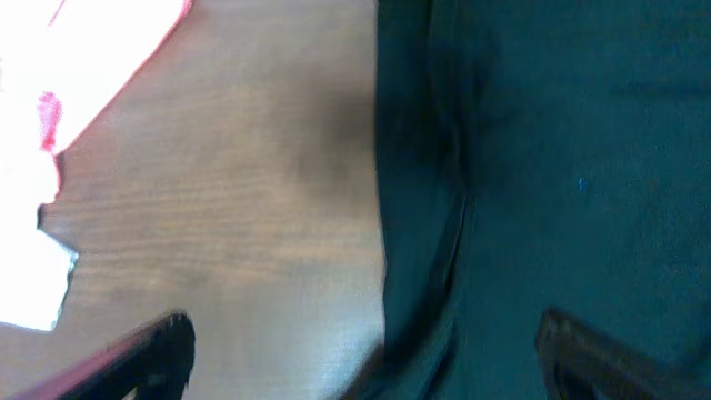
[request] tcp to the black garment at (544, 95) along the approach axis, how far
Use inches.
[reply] approx. 6.9 in
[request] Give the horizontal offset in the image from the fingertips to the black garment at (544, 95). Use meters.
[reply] 0.124 m right
